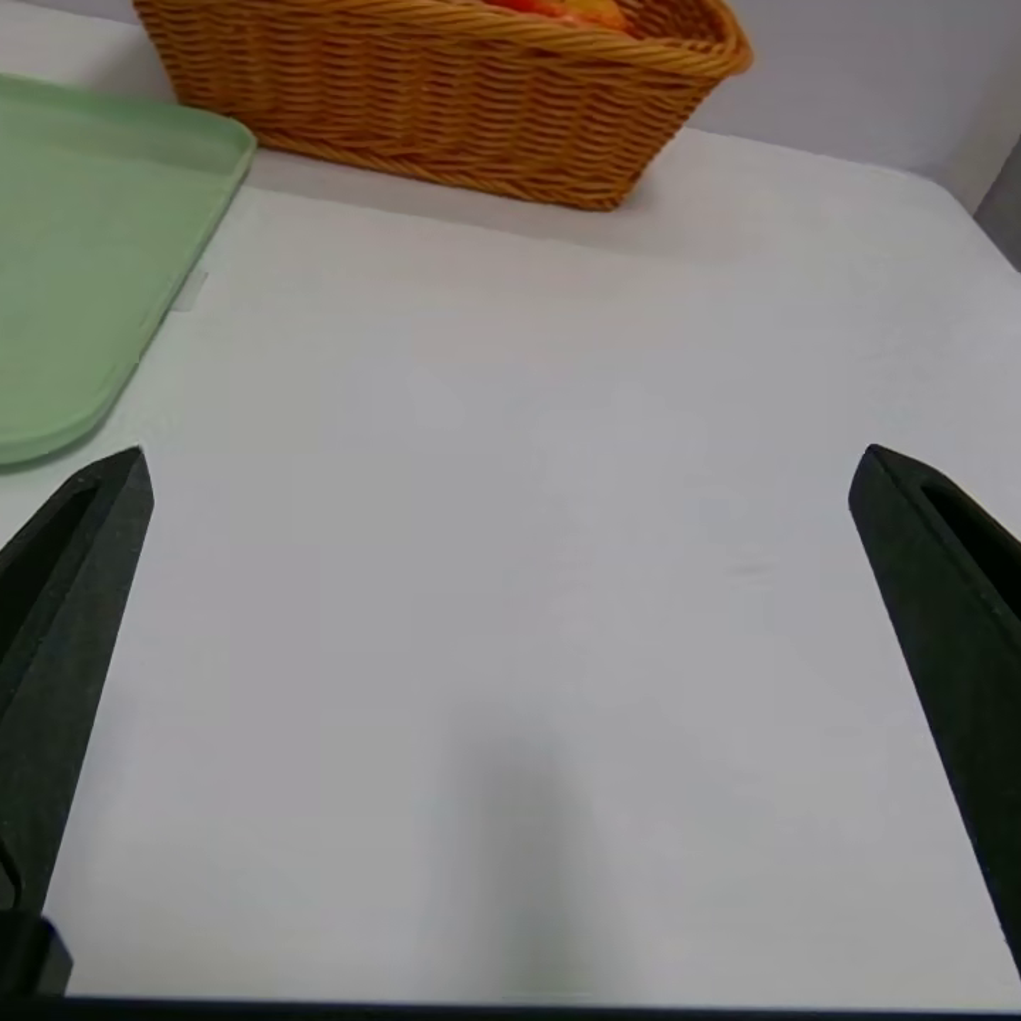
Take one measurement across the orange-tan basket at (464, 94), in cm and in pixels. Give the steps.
Actual size ≈ 23.3 cm
Opposite edges: (192, 104), (696, 104)
Size in the image = 696 − 192 = 504 px
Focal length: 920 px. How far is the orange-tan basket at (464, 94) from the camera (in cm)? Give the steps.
Depth = focal length × actual size ÷ size in the image = 920 × 23.3 ÷ 504 = 42.5 cm
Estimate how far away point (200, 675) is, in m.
0.219
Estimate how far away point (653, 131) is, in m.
0.413
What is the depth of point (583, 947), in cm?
18.4
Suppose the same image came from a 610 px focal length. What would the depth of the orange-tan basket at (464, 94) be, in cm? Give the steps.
Depth = focal length × actual size ÷ size in the image = 610 × 23.3 ÷ 504 = 28.2 cm
